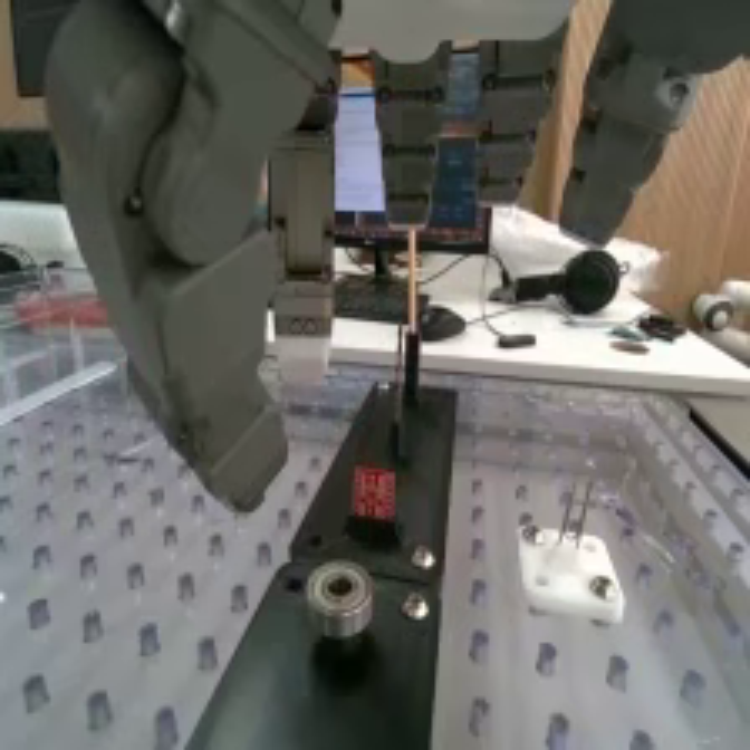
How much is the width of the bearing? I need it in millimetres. 20 mm
